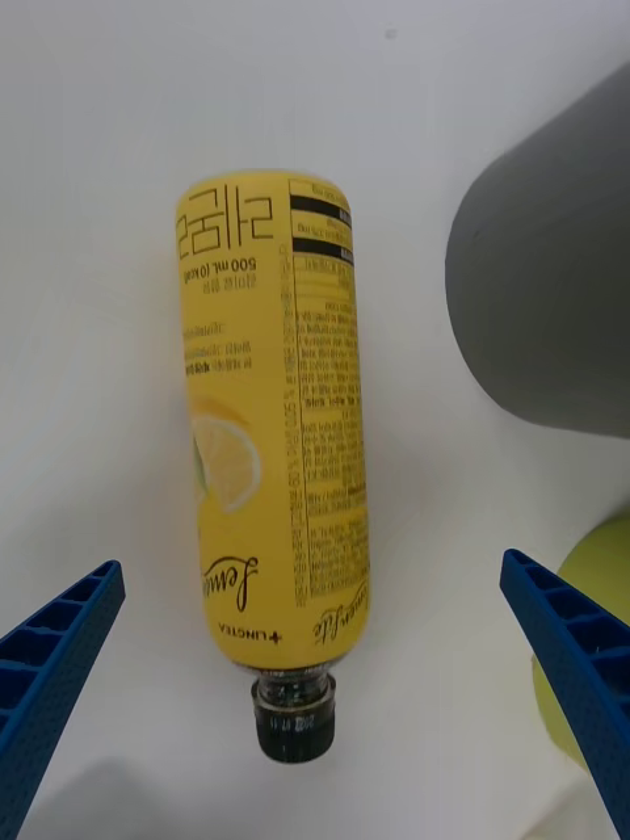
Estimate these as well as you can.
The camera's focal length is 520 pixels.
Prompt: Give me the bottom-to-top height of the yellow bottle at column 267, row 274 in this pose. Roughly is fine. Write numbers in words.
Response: Six centimetres

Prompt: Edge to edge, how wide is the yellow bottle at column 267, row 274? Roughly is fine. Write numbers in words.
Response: Six centimetres

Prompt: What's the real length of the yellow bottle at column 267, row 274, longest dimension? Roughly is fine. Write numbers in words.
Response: Twenty centimetres

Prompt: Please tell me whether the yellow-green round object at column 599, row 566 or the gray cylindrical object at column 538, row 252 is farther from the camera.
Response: The yellow-green round object

